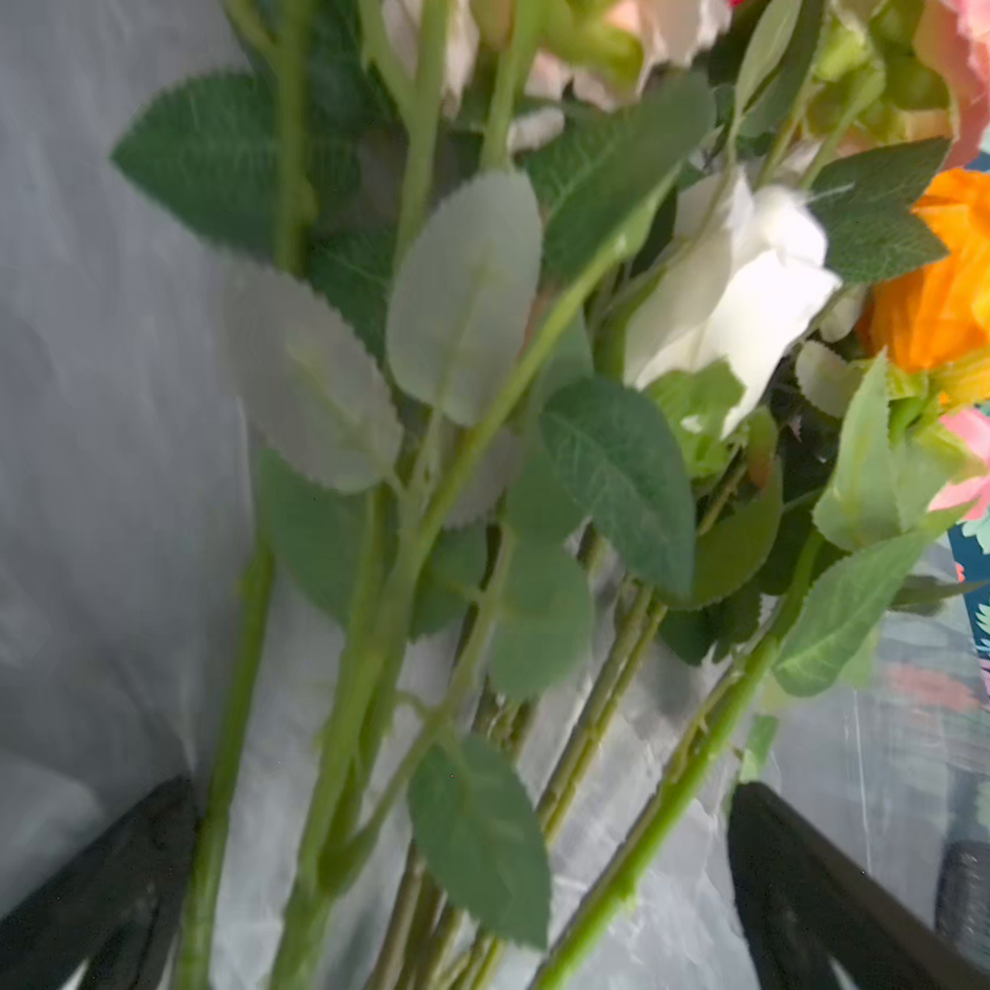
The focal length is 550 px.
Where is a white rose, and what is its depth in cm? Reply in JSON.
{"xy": [736, 300], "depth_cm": 11.9}
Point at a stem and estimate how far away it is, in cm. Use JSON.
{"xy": [219, 799], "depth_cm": 9.9}
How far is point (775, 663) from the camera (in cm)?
15.1
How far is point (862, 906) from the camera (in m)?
0.07
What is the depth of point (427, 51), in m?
0.09
